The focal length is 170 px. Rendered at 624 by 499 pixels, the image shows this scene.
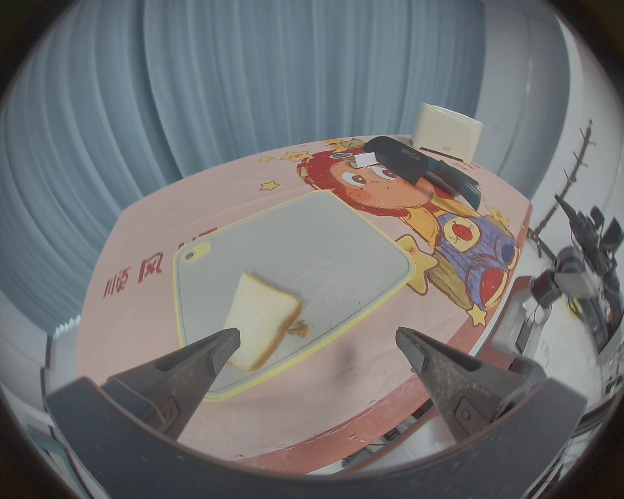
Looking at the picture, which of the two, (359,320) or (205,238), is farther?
(205,238)

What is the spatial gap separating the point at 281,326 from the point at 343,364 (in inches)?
2.35

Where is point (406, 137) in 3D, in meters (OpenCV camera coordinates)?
(0.401, -0.473, 0.575)

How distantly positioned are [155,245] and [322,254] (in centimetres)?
27.5

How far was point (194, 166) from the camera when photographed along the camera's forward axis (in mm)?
738

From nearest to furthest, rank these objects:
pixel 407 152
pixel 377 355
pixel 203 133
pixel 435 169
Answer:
pixel 377 355 < pixel 435 169 < pixel 407 152 < pixel 203 133

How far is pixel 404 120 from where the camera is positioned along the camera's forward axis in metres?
1.071

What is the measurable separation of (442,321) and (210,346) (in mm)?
190

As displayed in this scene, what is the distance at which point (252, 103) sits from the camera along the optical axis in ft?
2.166

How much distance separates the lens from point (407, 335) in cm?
7.8

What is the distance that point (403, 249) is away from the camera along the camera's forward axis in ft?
0.617

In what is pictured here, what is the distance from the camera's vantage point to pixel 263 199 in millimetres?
274

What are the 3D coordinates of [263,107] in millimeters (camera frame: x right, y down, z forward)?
(-251, -741, 703)

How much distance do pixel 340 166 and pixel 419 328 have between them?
0.345m

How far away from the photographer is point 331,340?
132mm

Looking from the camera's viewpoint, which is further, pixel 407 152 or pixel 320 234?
pixel 407 152

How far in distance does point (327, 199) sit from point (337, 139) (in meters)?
0.392

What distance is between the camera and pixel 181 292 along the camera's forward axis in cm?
16.3

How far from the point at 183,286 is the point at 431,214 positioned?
365 millimetres

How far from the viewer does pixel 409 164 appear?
28.5 centimetres

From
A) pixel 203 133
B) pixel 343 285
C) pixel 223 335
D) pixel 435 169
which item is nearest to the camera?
pixel 223 335

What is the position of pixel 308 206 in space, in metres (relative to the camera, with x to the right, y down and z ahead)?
(-0.005, -0.065, 0.250)

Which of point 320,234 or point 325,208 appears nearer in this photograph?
point 320,234
